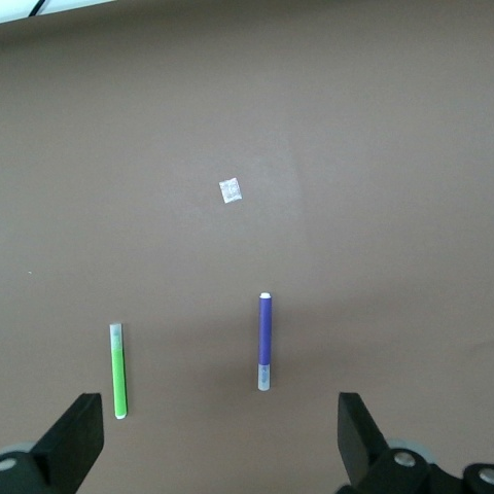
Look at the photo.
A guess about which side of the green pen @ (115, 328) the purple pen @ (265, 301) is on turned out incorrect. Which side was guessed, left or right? left
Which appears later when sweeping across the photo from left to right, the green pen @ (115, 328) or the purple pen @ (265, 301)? the purple pen
